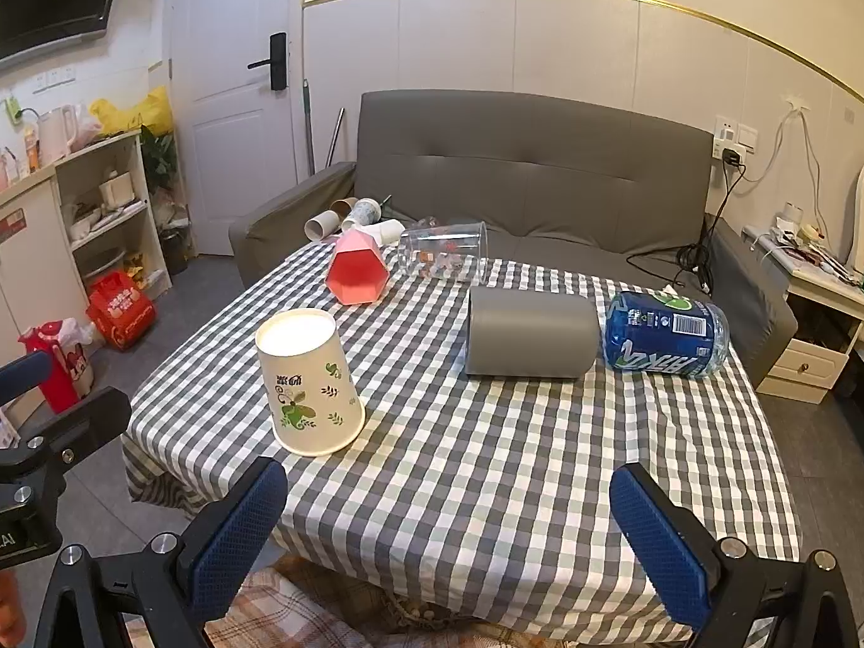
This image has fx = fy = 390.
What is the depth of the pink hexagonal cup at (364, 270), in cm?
41.6
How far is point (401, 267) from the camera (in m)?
0.48
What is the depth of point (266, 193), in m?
1.49
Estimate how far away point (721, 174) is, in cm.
94.0
